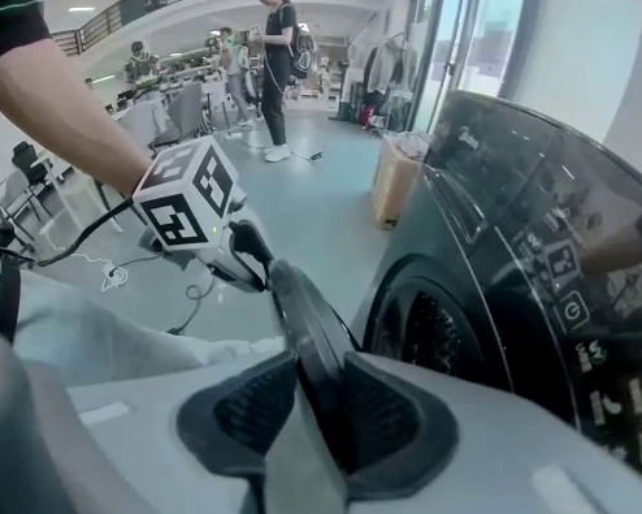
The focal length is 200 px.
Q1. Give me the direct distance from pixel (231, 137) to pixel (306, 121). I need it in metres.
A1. 1.27 m

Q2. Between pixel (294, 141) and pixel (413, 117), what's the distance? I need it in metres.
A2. 1.62 m

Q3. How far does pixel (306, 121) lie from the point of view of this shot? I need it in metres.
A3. 2.80 m

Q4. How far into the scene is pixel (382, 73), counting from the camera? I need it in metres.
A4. 1.83 m

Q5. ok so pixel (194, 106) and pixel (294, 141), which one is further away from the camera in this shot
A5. Pixel (294, 141)

